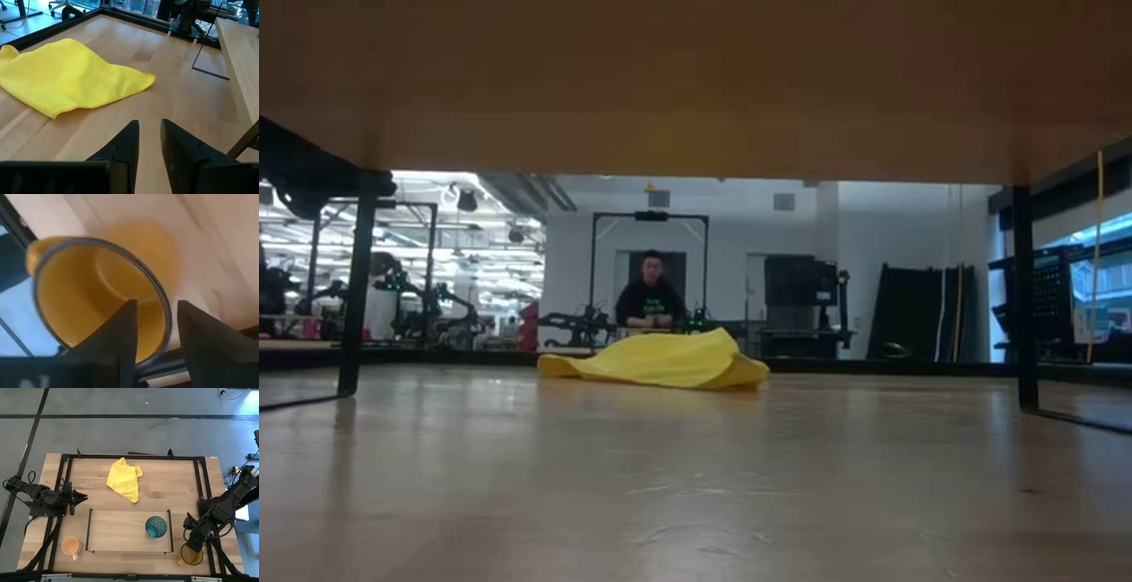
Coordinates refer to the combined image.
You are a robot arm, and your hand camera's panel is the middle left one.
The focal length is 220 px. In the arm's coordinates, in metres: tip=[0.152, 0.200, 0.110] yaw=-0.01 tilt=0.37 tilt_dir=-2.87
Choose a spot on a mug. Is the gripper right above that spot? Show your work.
Mug: at (81, 306)
Spot straight below the gripper: (196, 238)
Gap right in the picture ≈ -0.086 m
Gap up in the picture ≈ -0.050 m
Picture right, in the arm's axes = (cos(yaw), sin(yaw)) = (cos(-0.01), sin(-0.01)) = (1.000, -0.010)
Picture up, in the arm's axes = (-sin(yaw), cos(yaw)) = (0.010, 1.000)
Move = gap right * picture right + gap up * picture up = -0.086 * (1.000, -0.010) + (-0.050) * (0.010, 1.000) = (-0.086, -0.049) m
New position = tip + move = (0.152, 0.200) + (-0.086, -0.049) = (0.066, 0.151) m
Length of the move = sqrt((-0.086)^2 + (-0.049)^2) = 0.099 m
Lined up (within 0.02 m)? 0.099 >= 0.02, so no
